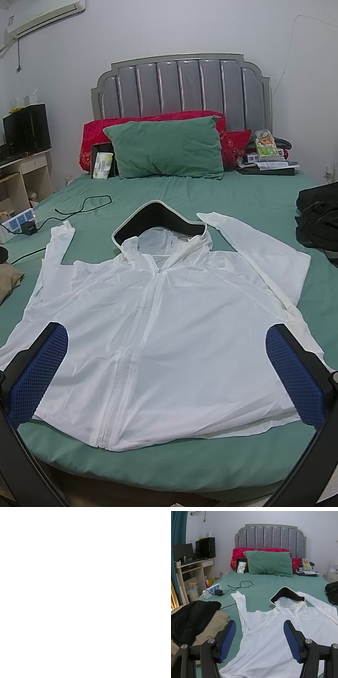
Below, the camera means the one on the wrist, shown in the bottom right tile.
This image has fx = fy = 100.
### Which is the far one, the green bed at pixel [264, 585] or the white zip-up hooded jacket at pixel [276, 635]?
The green bed.

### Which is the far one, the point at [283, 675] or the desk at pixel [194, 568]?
The desk at pixel [194, 568].

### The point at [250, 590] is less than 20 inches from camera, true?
No.

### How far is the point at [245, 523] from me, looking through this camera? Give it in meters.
1.604 meters.

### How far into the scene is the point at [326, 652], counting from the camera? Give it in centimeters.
5.9 centimeters.

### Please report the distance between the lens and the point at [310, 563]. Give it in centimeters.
143.7 centimeters.

